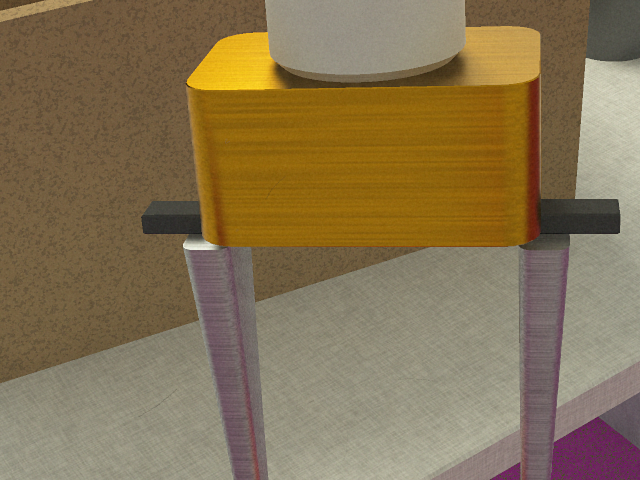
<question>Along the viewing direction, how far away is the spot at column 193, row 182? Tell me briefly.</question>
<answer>Depth: 29.8 in.</answer>
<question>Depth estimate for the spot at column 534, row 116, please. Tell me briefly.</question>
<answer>The camera is 13.3 in from the spot at column 534, row 116.</answer>
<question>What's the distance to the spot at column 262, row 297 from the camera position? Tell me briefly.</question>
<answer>Maybe 32.5 in.</answer>
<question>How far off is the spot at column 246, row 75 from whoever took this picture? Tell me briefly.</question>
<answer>The depth is 13.9 in.</answer>
